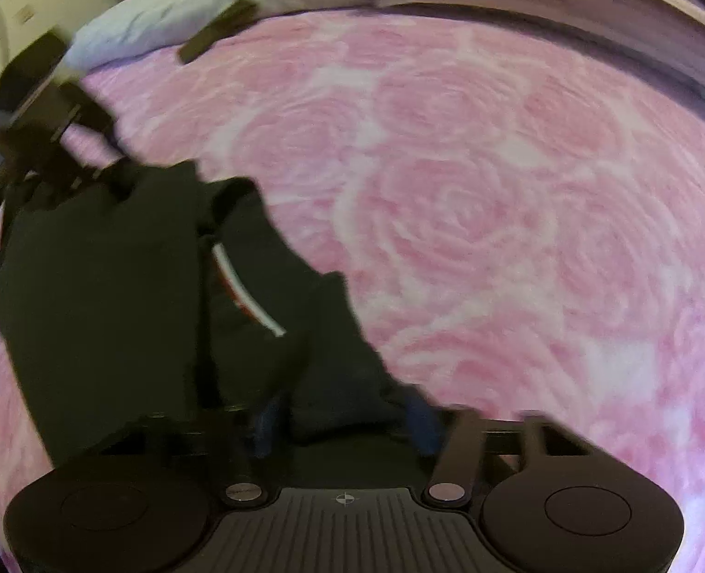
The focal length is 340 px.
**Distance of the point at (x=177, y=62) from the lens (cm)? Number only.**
40.1

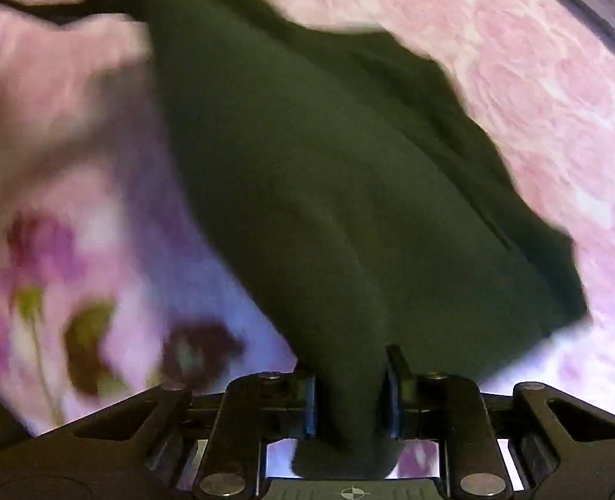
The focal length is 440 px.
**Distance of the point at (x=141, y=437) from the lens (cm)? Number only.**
7.0

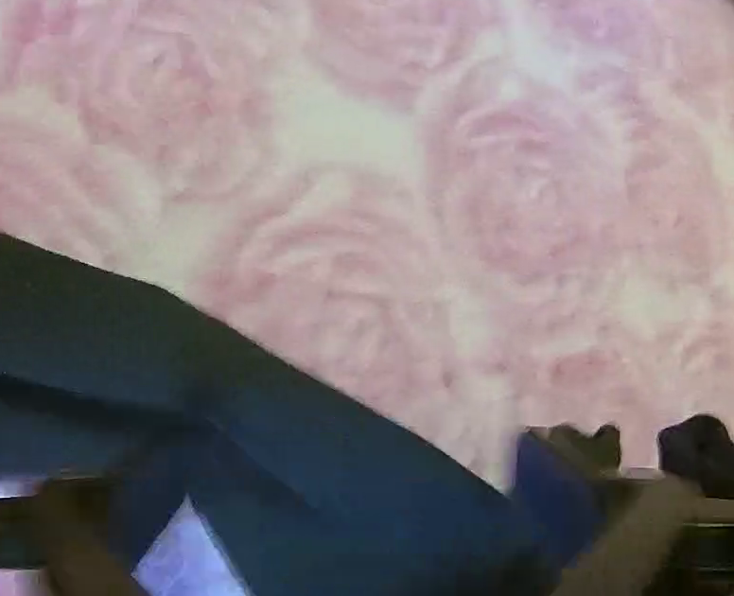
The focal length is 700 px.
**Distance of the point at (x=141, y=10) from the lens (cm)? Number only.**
26.0

